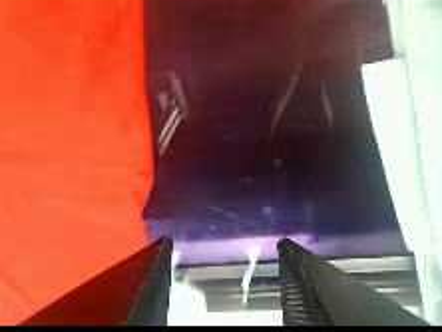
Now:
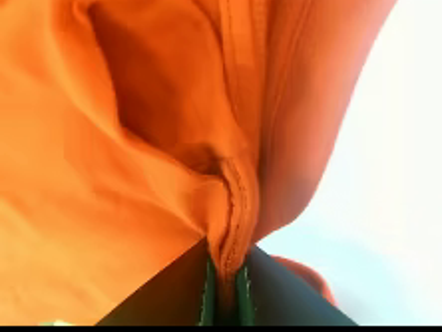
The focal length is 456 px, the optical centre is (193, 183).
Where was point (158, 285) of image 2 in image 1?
on the gripper
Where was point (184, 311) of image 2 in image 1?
on the gripper
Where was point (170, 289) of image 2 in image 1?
on the gripper
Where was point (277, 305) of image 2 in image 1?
on the gripper
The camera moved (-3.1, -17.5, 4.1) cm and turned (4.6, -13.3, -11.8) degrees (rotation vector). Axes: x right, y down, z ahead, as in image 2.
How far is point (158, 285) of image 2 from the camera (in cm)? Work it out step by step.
In image 1: it moves with the camera, so can't triangulate
Estimated depth ~ 12.2 cm
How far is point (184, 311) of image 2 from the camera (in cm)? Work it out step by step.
In image 1: it moves with the camera, so can't triangulate
Estimated depth ~ 10.7 cm
